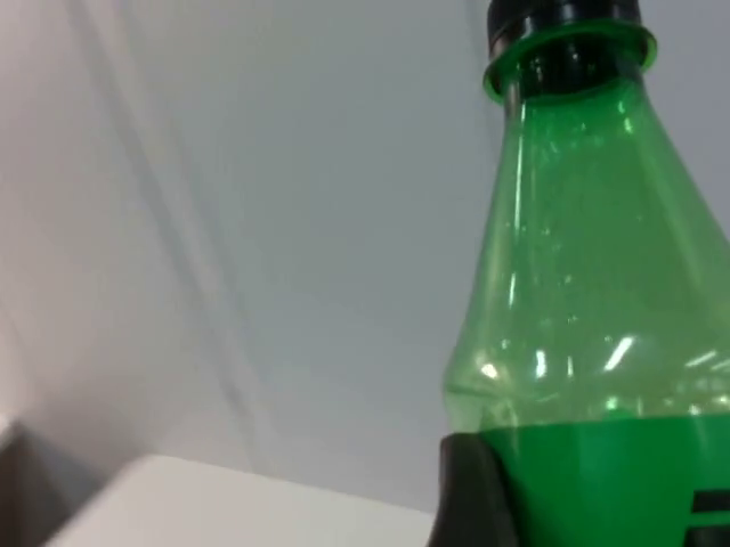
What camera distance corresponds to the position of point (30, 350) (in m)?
1.008

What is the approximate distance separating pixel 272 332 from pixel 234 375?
0.103 meters

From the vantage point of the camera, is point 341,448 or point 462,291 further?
point 341,448

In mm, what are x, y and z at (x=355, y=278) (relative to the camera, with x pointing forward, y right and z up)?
(675, -8, 15)

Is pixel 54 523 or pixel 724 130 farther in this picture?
pixel 54 523

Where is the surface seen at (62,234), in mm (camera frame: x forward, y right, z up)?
(839, -361, 71)

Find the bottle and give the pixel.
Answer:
[582,343]

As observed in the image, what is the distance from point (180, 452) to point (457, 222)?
0.577m

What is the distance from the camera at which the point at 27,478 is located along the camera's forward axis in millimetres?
1214

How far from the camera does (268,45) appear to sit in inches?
22.99

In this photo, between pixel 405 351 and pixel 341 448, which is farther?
pixel 341 448

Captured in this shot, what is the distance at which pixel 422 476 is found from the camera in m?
0.782

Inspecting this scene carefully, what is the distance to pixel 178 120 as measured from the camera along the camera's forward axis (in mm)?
669

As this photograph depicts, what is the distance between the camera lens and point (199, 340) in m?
0.829

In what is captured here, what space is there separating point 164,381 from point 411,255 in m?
0.429

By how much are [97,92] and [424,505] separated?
566 mm

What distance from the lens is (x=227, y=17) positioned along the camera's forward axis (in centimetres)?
58.8

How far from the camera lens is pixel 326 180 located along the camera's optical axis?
0.629 m
